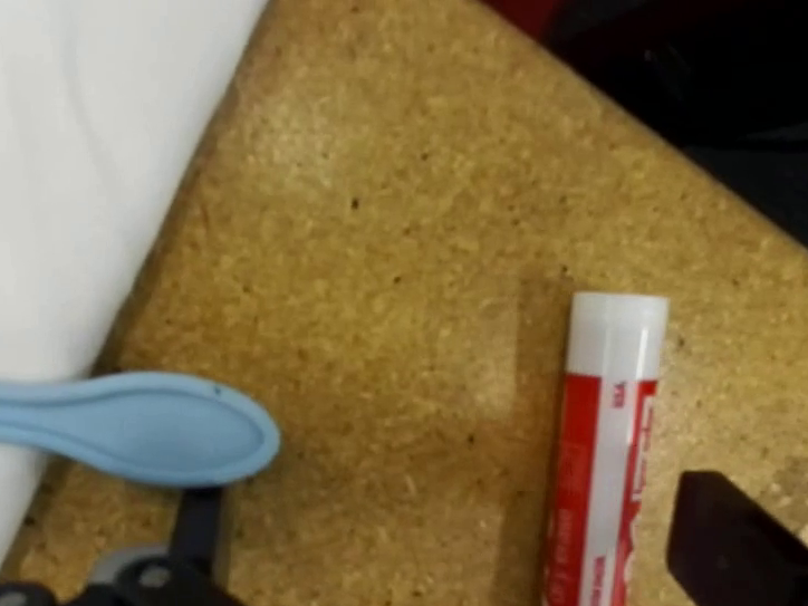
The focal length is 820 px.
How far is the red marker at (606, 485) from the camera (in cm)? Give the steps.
Physical size ≈ 1.6 cm
Edge pixels: (557, 480), (641, 490)
Apparent size = √((641 - 557)² + (490 - 480)²) = 85 px
Depth = focal length · physical size / apparent size = 820 · 1.6 / 85 = 15.4 cm
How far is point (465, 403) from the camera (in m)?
0.17
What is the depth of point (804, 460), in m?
0.19
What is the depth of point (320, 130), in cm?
15.3
